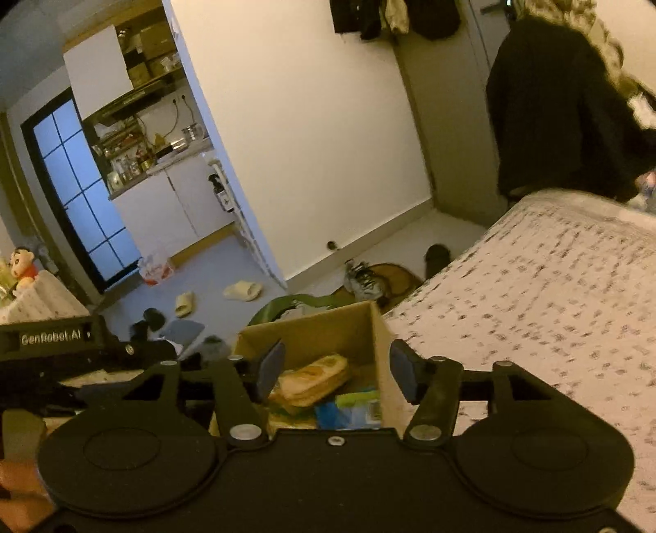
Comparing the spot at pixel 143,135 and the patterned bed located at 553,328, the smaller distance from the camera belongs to the patterned bed located at 553,328.
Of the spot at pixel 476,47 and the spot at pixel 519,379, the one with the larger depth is the spot at pixel 476,47.
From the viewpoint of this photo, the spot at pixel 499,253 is 42 centimetres away.
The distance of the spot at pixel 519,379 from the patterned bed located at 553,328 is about 30 centimetres.
